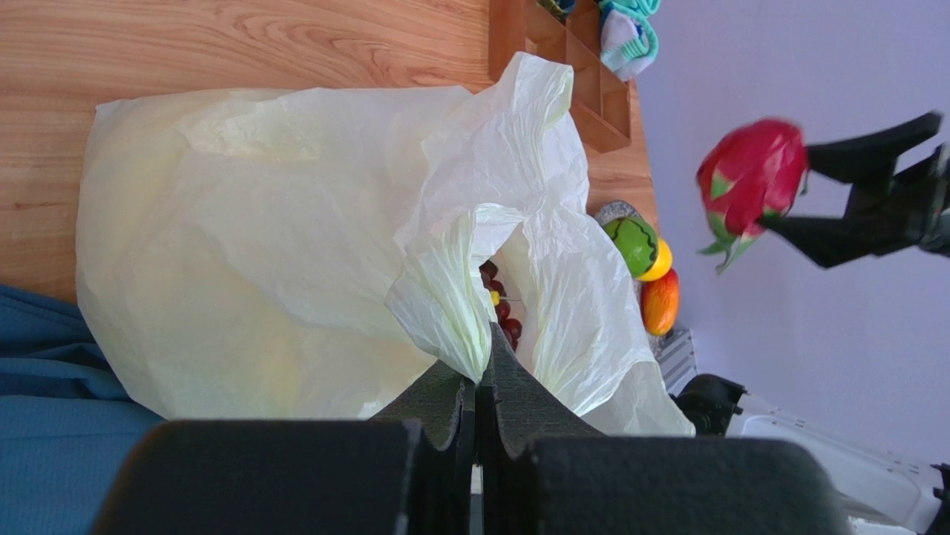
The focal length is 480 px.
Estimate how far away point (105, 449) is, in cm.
22.3
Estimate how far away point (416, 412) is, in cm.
8.1
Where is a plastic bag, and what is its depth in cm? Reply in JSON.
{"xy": [209, 232], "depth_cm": 21.3}
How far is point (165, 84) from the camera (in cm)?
29.5
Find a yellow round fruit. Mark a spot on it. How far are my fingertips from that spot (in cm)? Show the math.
Where the fingertips would meet: pixel (479, 333), depth ≈ 14.9 cm
Yellow round fruit: pixel (661, 266), depth ≈ 67.8 cm
Ahead = object depth - fingertip depth = 67.8 - 14.9 = 52.9 cm
Right of the fingertips ≈ 25.4 cm
Down from the fingertips ≈ -2.7 cm
Distance = √(ahead² + right² + down²) = √(52.9² + 25.4² + (-2.7)²) = 58.7 cm
